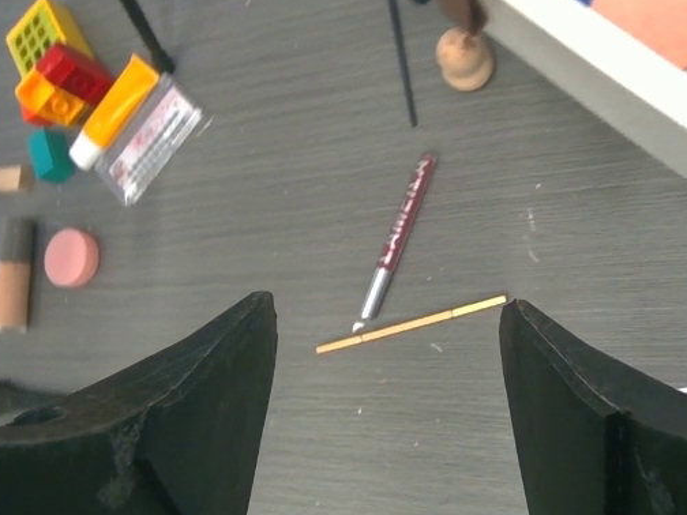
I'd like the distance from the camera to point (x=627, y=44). 0.186 metres.
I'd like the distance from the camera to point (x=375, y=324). 0.450 metres.
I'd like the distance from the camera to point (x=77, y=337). 0.589 metres.
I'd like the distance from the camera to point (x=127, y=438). 0.071 metres.
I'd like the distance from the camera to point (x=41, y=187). 0.640 metres.
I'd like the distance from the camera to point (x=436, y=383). 0.424 metres.
